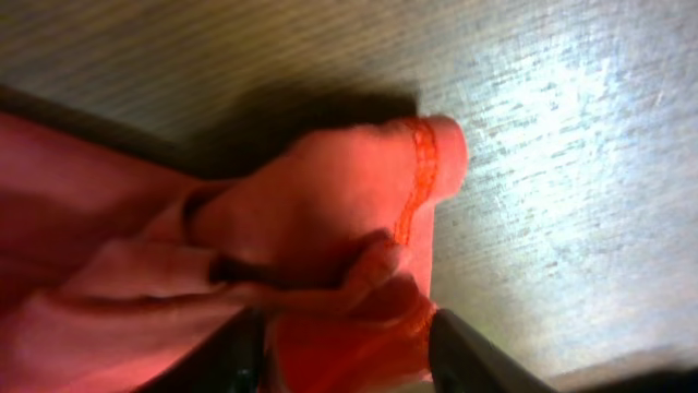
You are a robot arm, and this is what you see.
- Along the viewing direction, how far away is the cloth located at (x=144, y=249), in metres? Tell me briefly.
- 0.080 meters.
- Sideways and up-down adjustment to point the claw at the cloth, in metres? Answer in a sentence.
- The offset is 0.046 meters left and 0.026 meters up.
